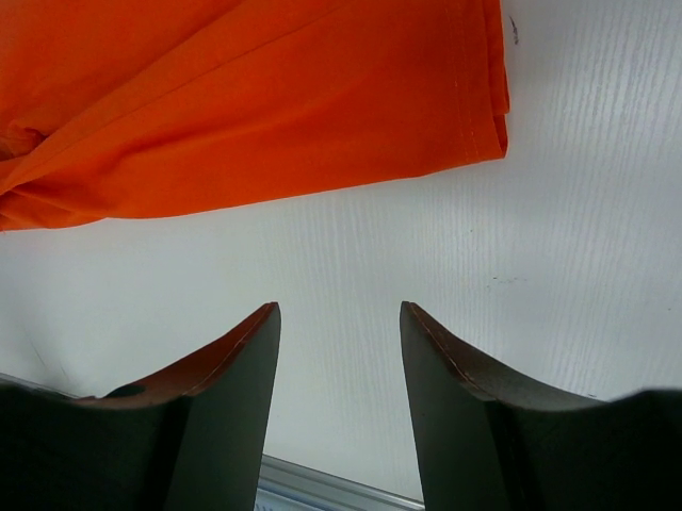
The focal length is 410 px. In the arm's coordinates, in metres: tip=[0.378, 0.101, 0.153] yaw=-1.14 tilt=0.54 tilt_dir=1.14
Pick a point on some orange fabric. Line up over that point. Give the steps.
Orange fabric: at (145, 109)
Spot straight below the gripper: (418, 196)
Offset right in the picture ≈ -0.187 m
Offset up in the picture ≈ 0.050 m
Picture right, in the arm's axes = (cos(yaw), sin(yaw)) = (cos(-1.14), sin(-1.14)) = (0.418, -0.909)
Picture up, in the arm's axes = (-sin(yaw), cos(yaw)) = (0.909, 0.418)
Move = offset right · picture right + offset up · picture up = -0.187 · (0.418, -0.909) + 0.050 · (0.909, 0.418) = (-0.033, 0.191) m
Target = tip + move = (0.378, 0.101) + (-0.033, 0.191) = (0.345, 0.292) m
Length of the move = √((-0.033)² + 0.191²) = 0.194 m
Already lined up (within 0.02 m)? 0.194 ≥ 0.02, so no
